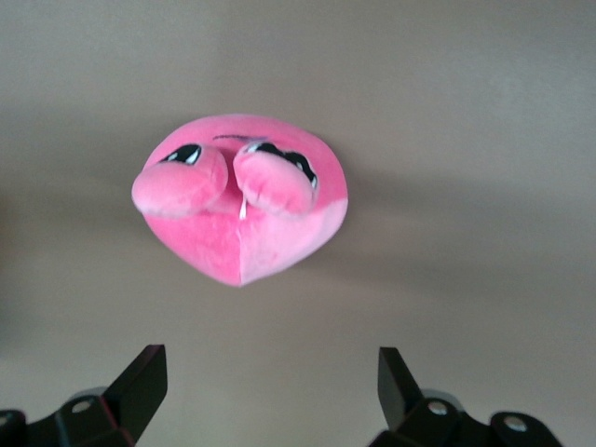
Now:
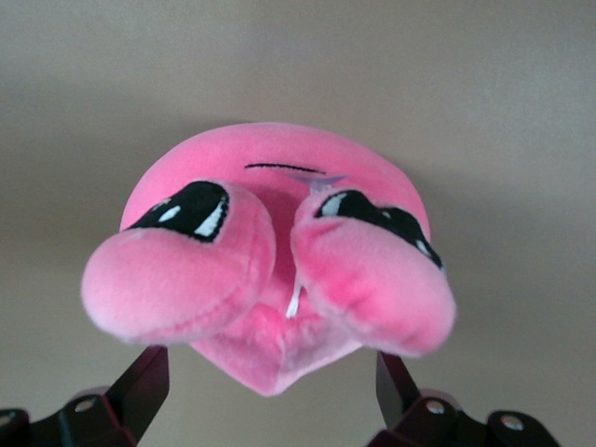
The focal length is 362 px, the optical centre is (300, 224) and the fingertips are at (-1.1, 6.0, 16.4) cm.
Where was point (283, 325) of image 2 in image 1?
[239, 224]
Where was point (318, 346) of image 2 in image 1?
[263, 238]
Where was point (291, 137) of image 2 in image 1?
[242, 120]
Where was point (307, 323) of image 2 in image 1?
[252, 222]
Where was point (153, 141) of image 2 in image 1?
[153, 135]
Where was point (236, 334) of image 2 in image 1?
[215, 238]
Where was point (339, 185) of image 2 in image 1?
[262, 141]
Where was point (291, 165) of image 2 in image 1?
[240, 135]
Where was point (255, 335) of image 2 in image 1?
[226, 236]
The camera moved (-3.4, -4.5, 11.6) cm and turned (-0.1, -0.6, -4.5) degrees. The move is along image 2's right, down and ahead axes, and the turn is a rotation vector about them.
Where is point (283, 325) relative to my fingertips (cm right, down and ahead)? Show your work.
Same point in image 1: (239, 224)
Lens distortion: small
Corrected for the turn = (239, 224) rotated by (0.1, 0.6, 4.5) degrees = (243, 219)
Parallax in y = 219 - 325 = -106 px
Pixels from centre = 219 - 224 = -5 px
Depth = (focal length × move down - pixels from centre × move ahead) / parallax = (362 × (-4.5) - (-5) × 11.6) / (-106) = (-1629 - (-58)) / (-106) = -1571 / (-106) = 14.8 cm
Right of the camera = (x - centre x) × depth / focal length = (283 - 300) × 14.8 / 362 = -0.7 cm
Down from the camera = (y - centre y) × depth / focal length = (325 - 224) × 14.8 / 362 = 4.1 cm
From the fingertips = (right, down, depth) - fingertips = (-0.7, 4.1, 14.8) - (-1.1, 6.0, 16.4) = (0.4, -1.9, -1.6) cm
Between the fingers? no
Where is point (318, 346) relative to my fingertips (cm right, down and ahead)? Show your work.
Same point in image 1: (263, 238)
Lens distortion: small
Corrected for the turn = (263, 238) rotated by (0.1, 0.6, 4.5) degrees = (266, 235)
Parallax in y = 235 - 346 = -111 px
Pixels from centre = 235 - 224 = 11 px
Depth = (focal length × move down - pixels from centre × move ahead) / parallax = (362 × (-4.5) - 11 × 11.6) / (-111) = (-1629 - 127.6) / (-111) = -1756.6 / (-111) = 15.8 cm
Right of the camera = (x - centre x) × depth / focal length = (318 - 300) × 15.8 / 362 = 0.8 cm
Down from the camera = (y - centre y) × depth / focal length = (346 - 224) × 15.8 / 362 = 5.3 cm
From the fingertips = (right, down, depth) - fingertips = (0.8, 5.3, 15.8) - (-1.1, 6.0, 16.4) = (1.9, -0.7, -0.6) cm
Between the fingers? yes
